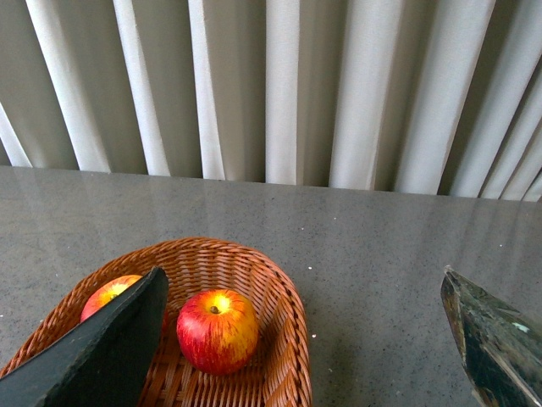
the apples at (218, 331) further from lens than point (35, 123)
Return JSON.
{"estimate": false}
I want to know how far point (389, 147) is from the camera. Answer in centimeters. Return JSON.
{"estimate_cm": 65.8}
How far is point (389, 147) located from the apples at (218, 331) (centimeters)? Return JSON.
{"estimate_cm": 51.6}
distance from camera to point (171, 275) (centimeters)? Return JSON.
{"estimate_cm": 40.3}
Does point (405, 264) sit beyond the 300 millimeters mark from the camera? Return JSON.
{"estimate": true}
